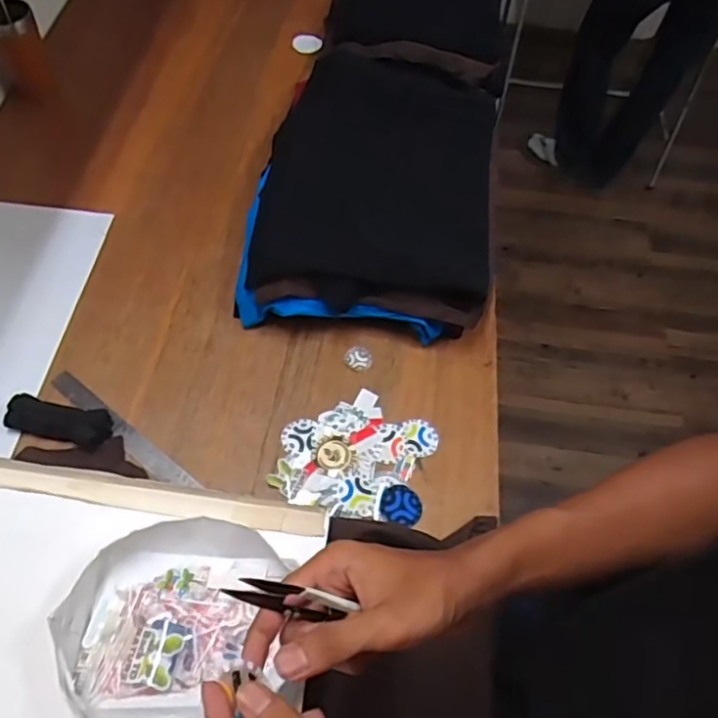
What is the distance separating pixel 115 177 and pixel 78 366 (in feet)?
1.131

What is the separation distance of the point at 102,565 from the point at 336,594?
0.271 m

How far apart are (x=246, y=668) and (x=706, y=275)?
7.259 feet

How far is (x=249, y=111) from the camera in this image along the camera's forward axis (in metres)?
1.103

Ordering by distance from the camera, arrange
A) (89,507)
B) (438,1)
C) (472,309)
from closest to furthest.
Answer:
(89,507), (472,309), (438,1)

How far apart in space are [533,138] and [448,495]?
1.785 m

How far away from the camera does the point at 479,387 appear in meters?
0.831

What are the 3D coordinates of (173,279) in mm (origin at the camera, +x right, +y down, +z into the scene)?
(-275, -118, 896)

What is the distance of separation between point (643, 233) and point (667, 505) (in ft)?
6.606

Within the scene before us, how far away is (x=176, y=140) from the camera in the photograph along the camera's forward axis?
1.041m

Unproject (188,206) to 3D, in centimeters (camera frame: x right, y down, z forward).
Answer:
(-27.5, -24.5, 97.2)

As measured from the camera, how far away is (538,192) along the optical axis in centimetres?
212.8

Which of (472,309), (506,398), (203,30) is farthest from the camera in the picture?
(506,398)

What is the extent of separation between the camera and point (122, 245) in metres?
0.925

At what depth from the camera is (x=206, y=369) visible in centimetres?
83.3

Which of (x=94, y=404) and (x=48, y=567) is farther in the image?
(x=94, y=404)

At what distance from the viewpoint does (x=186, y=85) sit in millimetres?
1119

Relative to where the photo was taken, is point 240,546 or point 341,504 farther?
point 341,504

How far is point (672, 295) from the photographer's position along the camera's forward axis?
201.6 cm

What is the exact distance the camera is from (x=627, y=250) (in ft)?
6.859

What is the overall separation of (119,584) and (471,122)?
3.325 feet

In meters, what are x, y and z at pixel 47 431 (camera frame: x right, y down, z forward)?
(-0.396, 0.093, 0.766)

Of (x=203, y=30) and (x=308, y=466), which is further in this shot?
(x=203, y=30)
